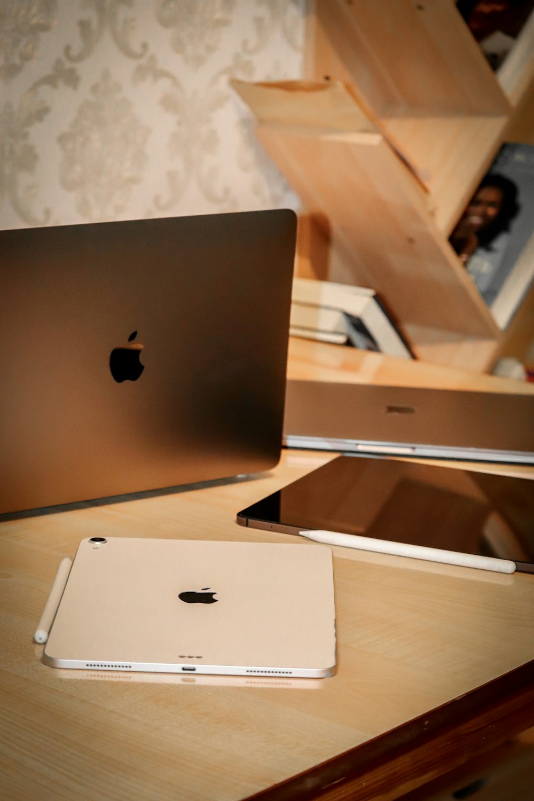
[request] What depth does the camera see the gold ipad at?
[reply] 75.6 centimetres
[request] What depth does the camera see the book on shelf at (x=343, y=316) at?
[reply] 130.6 centimetres
[request] What depth does the camera see the apple pencil at (x=410, y=550) at?
[reply] 82.5 centimetres
